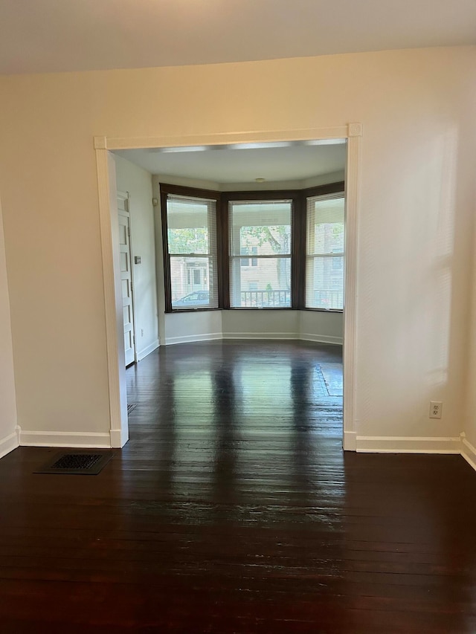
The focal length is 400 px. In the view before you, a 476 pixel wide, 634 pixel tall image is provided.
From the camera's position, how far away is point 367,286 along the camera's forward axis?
2766 millimetres

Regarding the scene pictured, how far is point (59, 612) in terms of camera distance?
1594mm

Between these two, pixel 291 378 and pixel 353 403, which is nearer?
pixel 353 403

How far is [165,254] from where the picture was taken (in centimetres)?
657

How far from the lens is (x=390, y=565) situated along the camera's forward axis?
1.81m

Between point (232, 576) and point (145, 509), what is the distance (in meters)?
0.71

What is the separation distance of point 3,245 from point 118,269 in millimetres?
833

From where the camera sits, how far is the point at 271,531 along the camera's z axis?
2.05m

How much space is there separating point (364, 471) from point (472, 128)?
2311 mm

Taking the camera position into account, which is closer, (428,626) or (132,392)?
(428,626)

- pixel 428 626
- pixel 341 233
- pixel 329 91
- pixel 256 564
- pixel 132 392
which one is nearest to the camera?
pixel 428 626

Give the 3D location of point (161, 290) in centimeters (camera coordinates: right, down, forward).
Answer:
(-126, -43, 662)

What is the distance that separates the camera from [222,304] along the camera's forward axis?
24.0 ft

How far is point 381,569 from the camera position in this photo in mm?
1787

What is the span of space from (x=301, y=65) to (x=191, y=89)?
737 mm

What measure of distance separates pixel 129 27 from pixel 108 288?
1578mm

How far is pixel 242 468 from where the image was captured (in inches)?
106

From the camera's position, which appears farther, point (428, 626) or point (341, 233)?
point (341, 233)

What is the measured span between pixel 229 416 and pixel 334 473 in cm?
122

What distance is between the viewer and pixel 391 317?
2.77 m

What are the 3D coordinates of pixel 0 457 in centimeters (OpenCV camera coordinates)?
(-171, 101, 292)

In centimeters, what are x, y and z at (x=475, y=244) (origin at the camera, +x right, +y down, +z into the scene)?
(155, -47, 263)

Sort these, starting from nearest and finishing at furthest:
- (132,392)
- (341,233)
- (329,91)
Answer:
(329,91)
(132,392)
(341,233)
